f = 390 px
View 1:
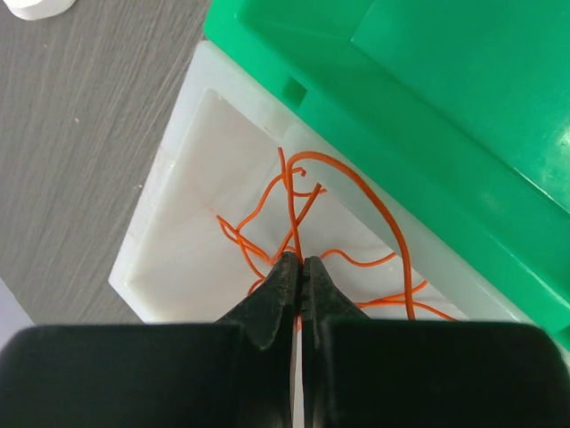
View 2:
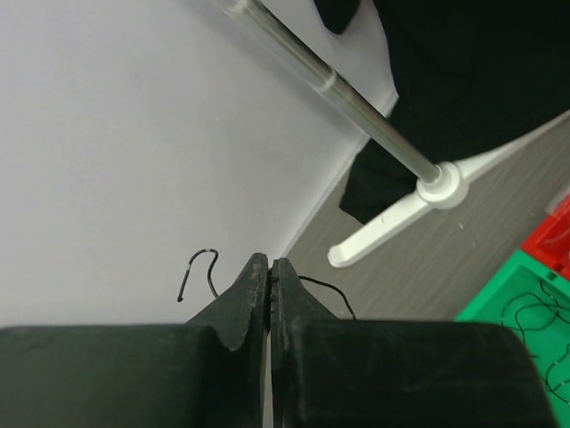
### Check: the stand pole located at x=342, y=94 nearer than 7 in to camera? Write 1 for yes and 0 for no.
0

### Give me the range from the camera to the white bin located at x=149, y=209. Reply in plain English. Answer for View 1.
In camera coordinates, the white bin located at x=149, y=209 has a depth of 5.8 in.

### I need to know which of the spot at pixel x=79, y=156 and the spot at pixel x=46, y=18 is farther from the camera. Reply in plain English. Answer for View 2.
Of the spot at pixel x=79, y=156 and the spot at pixel x=46, y=18, the camera is farther from the spot at pixel x=79, y=156.

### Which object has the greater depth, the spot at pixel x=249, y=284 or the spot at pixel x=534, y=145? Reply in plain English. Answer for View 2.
From the camera's viewpoint, the farther of the spot at pixel x=249, y=284 and the spot at pixel x=534, y=145 is the spot at pixel x=534, y=145.

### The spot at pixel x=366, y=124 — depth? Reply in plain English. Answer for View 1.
Along the camera's viewing axis, the spot at pixel x=366, y=124 is 3.8 in out.

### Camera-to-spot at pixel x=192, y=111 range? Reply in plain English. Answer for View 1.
From where the picture was taken, the spot at pixel x=192, y=111 is about 4.8 in away.

